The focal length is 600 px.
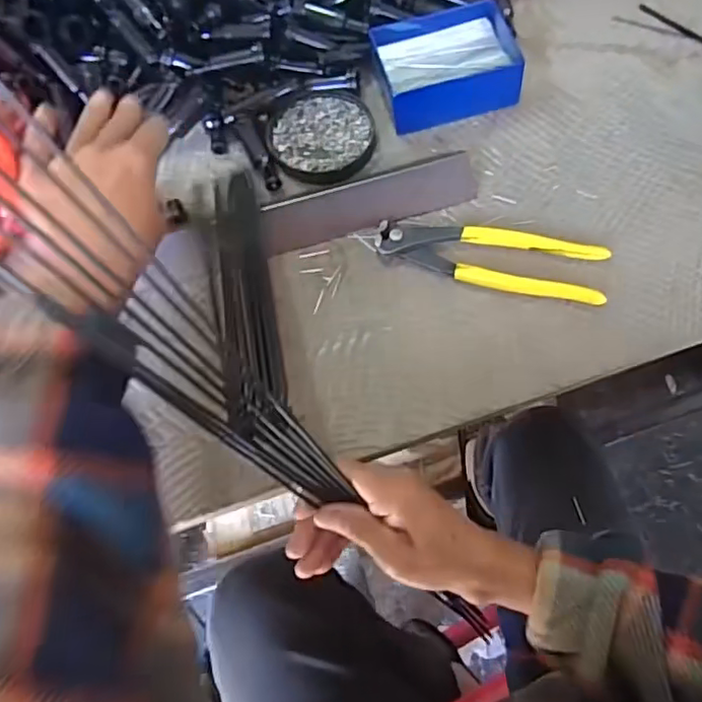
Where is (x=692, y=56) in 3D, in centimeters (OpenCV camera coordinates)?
(30.0, -25.9, 47.3)

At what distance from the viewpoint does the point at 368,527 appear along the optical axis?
1.214ft

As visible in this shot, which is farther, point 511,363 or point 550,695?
point 550,695

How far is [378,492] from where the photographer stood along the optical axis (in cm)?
36.3

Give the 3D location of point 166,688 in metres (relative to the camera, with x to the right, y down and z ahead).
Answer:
(-0.080, 0.149, 0.295)

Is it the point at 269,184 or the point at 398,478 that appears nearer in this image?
the point at 398,478

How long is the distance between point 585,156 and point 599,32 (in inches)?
5.75

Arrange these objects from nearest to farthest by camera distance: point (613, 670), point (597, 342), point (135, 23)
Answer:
point (613, 670) → point (597, 342) → point (135, 23)

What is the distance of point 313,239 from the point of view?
0.473 meters

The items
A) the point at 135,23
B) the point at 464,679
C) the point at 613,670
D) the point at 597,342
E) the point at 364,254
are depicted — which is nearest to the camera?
the point at 613,670

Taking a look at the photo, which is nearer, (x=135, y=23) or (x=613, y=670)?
(x=613, y=670)

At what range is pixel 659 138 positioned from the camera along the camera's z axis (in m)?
0.448

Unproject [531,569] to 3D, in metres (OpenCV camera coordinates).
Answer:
(0.111, 0.131, 0.364)

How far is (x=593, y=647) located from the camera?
340 millimetres

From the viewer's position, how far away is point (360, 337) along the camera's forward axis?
422 mm

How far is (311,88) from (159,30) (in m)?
0.128

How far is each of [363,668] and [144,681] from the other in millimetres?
327

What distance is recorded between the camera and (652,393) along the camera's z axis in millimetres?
1201

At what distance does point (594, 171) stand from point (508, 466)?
289 mm

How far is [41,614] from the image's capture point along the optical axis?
0.262 m

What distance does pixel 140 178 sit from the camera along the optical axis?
0.344 meters

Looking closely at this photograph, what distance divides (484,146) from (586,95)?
10.5 centimetres

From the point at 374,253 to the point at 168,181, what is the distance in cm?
18.5
